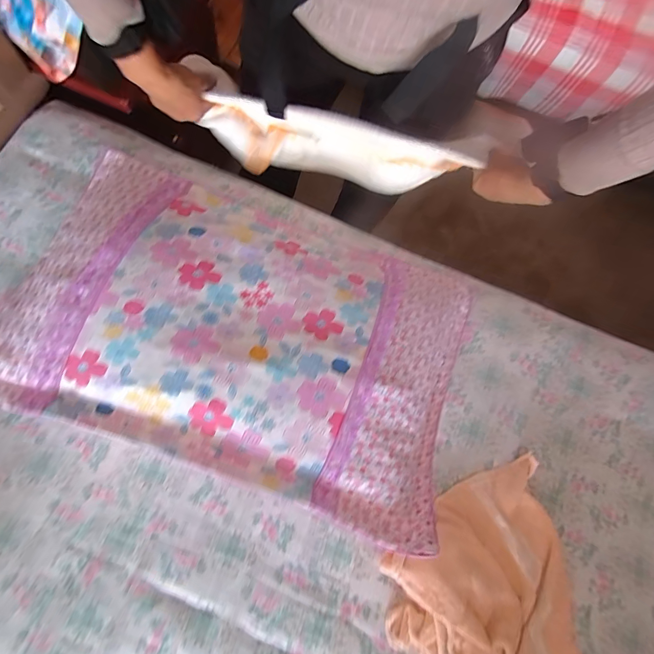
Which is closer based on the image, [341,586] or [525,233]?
[341,586]

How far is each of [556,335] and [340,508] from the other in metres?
0.484

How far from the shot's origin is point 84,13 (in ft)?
1.110

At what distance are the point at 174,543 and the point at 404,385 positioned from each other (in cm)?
40.4

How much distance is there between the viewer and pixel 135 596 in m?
0.484

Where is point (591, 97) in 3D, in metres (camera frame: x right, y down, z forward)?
(0.766, -0.674, 1.029)

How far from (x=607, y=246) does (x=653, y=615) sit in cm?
133.4

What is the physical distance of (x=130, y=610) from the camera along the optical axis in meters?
0.479

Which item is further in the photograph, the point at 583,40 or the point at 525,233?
the point at 525,233

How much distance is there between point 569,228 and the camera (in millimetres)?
1392

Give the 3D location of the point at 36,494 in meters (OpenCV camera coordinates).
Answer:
(-0.424, 0.241, 0.495)

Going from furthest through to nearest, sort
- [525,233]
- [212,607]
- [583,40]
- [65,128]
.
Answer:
1. [525,233]
2. [583,40]
3. [65,128]
4. [212,607]

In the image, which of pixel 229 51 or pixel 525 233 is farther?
pixel 525 233

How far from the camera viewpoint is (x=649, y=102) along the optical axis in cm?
32.6

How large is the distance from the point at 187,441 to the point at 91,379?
15.5cm

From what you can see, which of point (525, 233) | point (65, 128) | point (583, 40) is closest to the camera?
point (65, 128)

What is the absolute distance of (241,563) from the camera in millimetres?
510

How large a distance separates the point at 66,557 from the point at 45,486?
102mm

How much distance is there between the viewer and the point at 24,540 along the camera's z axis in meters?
0.483

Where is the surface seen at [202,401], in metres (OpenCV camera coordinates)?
(-0.168, 0.097, 0.462)

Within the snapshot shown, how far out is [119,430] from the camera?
45.2cm

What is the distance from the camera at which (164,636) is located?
47.6 centimetres

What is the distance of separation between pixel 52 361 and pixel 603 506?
2.845 ft
